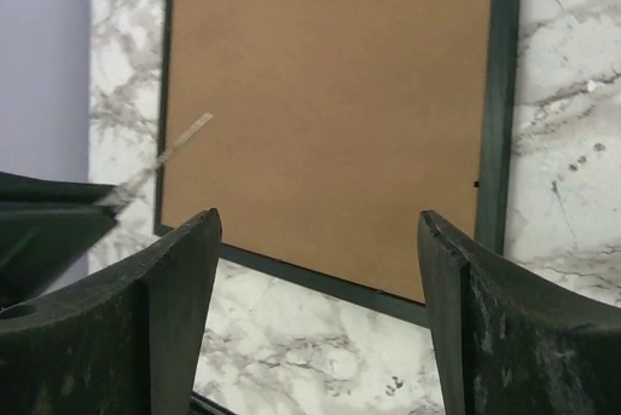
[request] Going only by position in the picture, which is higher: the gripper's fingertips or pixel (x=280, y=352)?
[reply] the gripper's fingertips
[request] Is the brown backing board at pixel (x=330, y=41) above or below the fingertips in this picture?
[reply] above
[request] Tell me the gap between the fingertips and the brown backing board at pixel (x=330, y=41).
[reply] 28.6 centimeters
